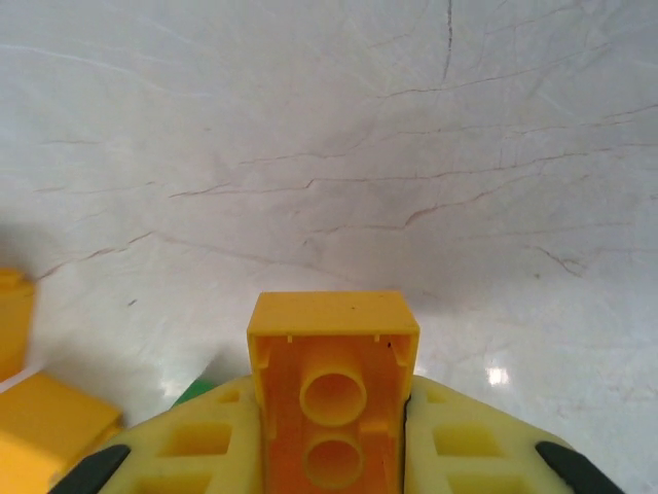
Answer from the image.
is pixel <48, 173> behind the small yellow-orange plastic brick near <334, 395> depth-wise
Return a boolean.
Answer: true
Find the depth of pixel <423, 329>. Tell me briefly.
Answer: I'd say 139 mm.
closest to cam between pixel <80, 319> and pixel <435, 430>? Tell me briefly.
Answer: Pixel <435, 430> is nearer the lens.
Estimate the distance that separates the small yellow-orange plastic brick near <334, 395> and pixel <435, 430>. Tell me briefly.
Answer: Looks like 19 mm.
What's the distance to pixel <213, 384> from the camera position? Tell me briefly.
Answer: Estimated at 151 mm.
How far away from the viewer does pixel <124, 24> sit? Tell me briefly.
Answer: That's 134 mm.
